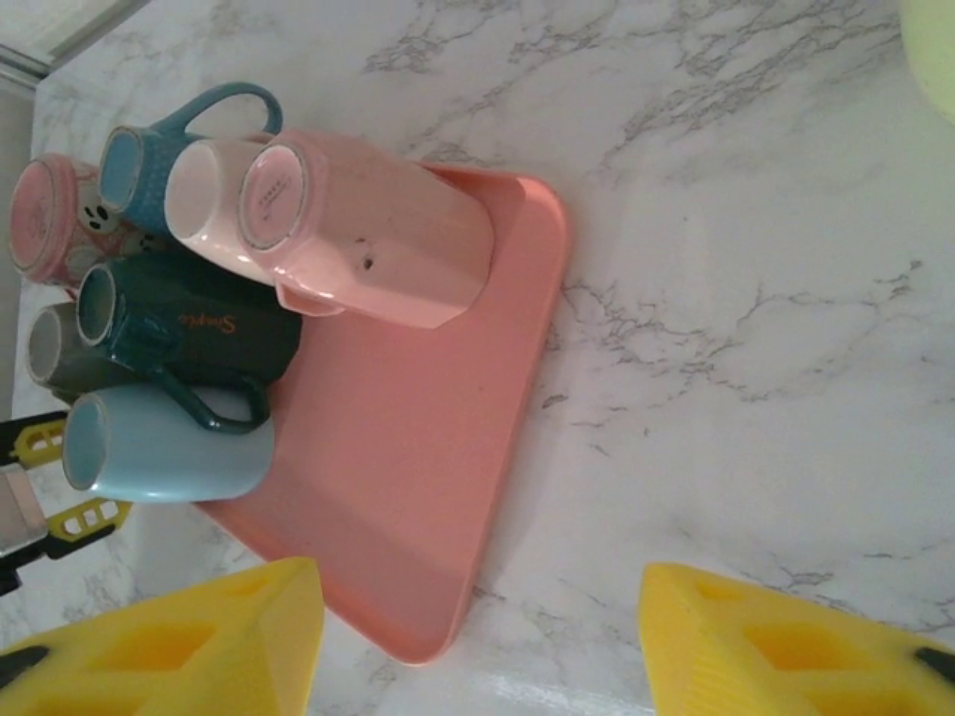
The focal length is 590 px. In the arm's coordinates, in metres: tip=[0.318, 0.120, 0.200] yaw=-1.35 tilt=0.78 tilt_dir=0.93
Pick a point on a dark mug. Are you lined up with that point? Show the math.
Dark mug: pixel (170, 316)
Where the gripper would land if it went straight down: (720, 499)
Offset right in the picture ≈ -0.273 m
Offset up in the picture ≈ 0.093 m
Picture right, in the arm's axes = (cos(yaw), sin(yaw)) = (cos(-1.35), sin(-1.35)) = (0.219, -0.976)
Picture up, in the arm's axes = (-sin(yaw), cos(yaw)) = (0.976, 0.219)
Move = offset right · picture right + offset up · picture up = -0.273 · (0.219, -0.976) + 0.093 · (0.976, 0.219) = (0.031, 0.287) m
Target = tip + move = (0.318, 0.120) + (0.031, 0.287) = (0.349, 0.407) m
Distance to move = √(0.031² + 0.287²) = 0.289 m
Lined up (within 0.02 m)? 0.289 ≥ 0.02, so no
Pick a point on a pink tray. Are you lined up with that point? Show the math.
Pink tray: pixel (399, 418)
Where the gripper would land if it went straight down: (720, 499)
Offset right in the picture ≈ -0.176 m
Offset up in the picture ≈ 0.037 m
Picture right, in the arm's axes = (cos(yaw), sin(yaw)) = (cos(-1.35), sin(-1.35)) = (0.219, -0.976)
Picture up, in the arm's axes = (-sin(yaw), cos(yaw)) = (0.976, 0.219)
Move = offset right · picture right + offset up · picture up = -0.176 · (0.219, -0.976) + 0.037 · (0.976, 0.219) = (-0.002, 0.180) m
Target = tip + move = (0.318, 0.120) + (-0.002, 0.180) = (0.316, 0.300) m
Distance to move = √((-0.002)² + 0.180²) = 0.180 m
Lined up (within 0.02 m)? 0.180 ≥ 0.02, so no
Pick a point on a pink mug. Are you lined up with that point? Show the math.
Pink mug: pixel (352, 227)
Where the gripper would land if it went straight down: (720, 499)
Offset right in the picture ≈ -0.120 m
Offset up in the picture ≈ 0.112 m
Picture right, in the arm's axes = (cos(yaw), sin(yaw)) = (cos(-1.35), sin(-1.35)) = (0.219, -0.976)
Picture up, in the arm's axes = (-sin(yaw), cos(yaw)) = (0.976, 0.219)
Move = offset right · picture right + offset up · picture up = -0.120 · (0.219, -0.976) + 0.112 · (0.976, 0.219) = (0.083, 0.142) m
Target = tip + move = (0.318, 0.120) + (0.083, 0.142) = (0.401, 0.262) m
Distance to move = √(0.083² + 0.142²) = 0.164 m
Lined up (within 0.02 m)? 0.164 ≥ 0.02, so no
